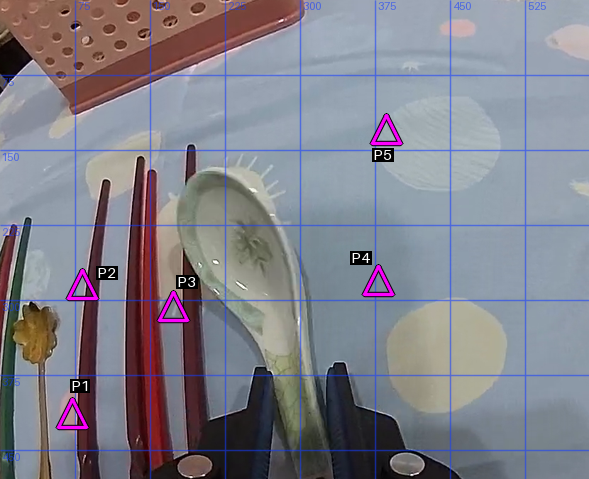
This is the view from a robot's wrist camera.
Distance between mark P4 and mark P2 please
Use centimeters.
13.3 cm

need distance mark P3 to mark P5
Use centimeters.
10.8 cm

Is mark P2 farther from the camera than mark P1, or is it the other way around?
mark P2

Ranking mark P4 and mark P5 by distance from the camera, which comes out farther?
mark P5

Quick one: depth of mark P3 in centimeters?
16.0 cm

